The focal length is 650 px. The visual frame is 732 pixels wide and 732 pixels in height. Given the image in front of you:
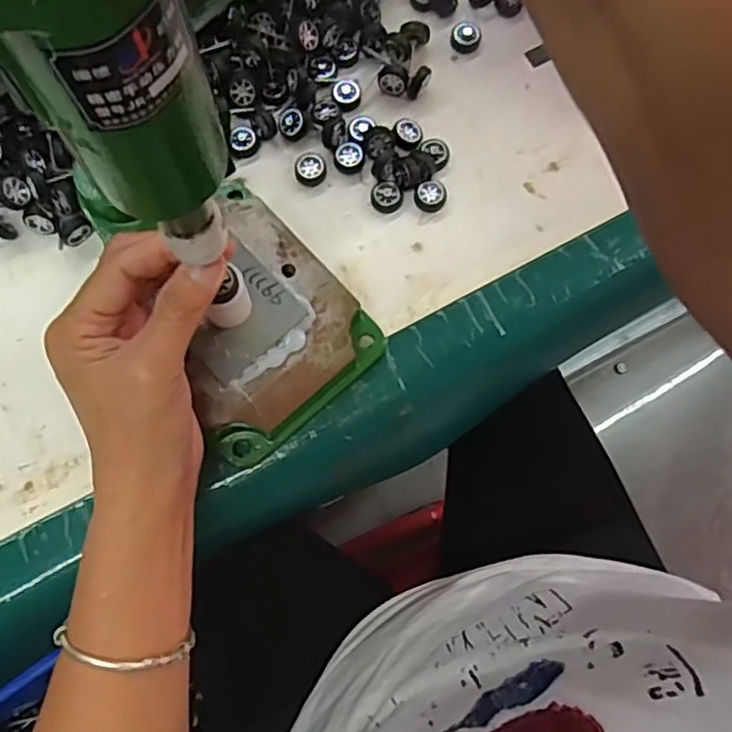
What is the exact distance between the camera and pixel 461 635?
0.39 metres

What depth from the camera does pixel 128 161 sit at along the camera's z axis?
0.20 m

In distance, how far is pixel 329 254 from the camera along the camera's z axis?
41.1 centimetres

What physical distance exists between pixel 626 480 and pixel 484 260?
0.87 m

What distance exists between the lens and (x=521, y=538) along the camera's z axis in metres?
0.61

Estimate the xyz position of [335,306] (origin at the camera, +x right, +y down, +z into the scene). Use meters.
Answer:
(-0.017, -0.033, 0.369)

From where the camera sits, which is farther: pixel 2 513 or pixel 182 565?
pixel 2 513

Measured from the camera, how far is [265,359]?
35.4 centimetres

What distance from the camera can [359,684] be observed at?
0.44 meters

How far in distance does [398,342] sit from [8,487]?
242 mm

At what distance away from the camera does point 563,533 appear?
607 millimetres

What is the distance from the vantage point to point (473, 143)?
43.1cm

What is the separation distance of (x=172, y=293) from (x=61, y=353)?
58 millimetres

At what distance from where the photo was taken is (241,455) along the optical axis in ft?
1.22

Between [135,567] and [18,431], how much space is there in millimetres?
142

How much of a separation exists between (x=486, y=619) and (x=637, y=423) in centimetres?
81.7

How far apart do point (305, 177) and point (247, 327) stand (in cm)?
11.9

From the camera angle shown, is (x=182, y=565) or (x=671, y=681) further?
(x=182, y=565)

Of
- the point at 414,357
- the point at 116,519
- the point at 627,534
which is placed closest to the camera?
the point at 116,519

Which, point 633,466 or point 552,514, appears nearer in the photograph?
point 552,514

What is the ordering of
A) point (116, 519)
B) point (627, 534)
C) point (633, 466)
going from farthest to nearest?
point (633, 466)
point (627, 534)
point (116, 519)

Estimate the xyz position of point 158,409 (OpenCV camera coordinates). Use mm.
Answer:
(-89, 18, 276)

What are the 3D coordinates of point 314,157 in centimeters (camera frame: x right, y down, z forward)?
(-3.3, -13.2, 41.6)
